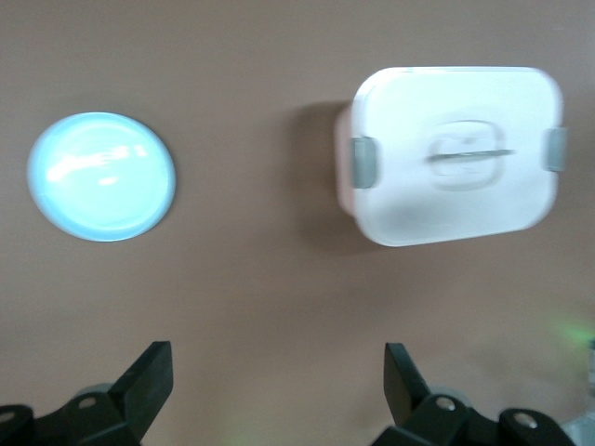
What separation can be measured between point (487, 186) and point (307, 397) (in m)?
0.49

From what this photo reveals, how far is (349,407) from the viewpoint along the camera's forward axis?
70.9cm

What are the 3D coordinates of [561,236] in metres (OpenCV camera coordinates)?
(0.563, 0.020, 0.772)

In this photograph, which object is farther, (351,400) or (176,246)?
(351,400)

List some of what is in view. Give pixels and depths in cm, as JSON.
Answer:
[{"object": "brown bench", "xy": [251, 279], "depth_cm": 61.4}, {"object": "white rounded-rectangular lidded box", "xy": [456, 153], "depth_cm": 50.0}, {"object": "round pale-blue plate", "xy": [100, 177], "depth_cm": 52.3}]

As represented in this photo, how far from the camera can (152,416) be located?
13.0 centimetres

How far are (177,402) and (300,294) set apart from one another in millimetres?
283

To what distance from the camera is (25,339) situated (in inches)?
21.29

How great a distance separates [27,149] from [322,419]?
0.67 meters

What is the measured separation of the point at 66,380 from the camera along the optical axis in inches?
22.27

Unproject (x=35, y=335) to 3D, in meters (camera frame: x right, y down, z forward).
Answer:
(-0.403, 0.166, 0.543)

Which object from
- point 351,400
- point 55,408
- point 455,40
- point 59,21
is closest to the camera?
point 59,21

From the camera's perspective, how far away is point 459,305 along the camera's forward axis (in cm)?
73.3

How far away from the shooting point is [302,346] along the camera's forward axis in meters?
0.66

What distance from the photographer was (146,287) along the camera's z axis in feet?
1.88

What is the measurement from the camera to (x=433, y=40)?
0.62m

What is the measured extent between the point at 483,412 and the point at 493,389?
56mm

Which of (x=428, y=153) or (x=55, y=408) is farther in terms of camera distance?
(x=55, y=408)
